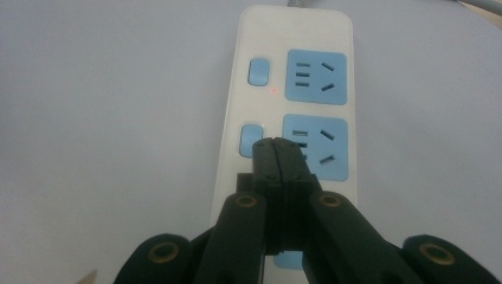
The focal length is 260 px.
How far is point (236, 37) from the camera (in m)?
0.190
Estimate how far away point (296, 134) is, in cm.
13.7
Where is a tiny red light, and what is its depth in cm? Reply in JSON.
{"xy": [274, 90], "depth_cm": 14.5}
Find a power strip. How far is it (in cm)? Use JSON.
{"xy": [237, 89], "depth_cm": 14.7}
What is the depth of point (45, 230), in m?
0.147
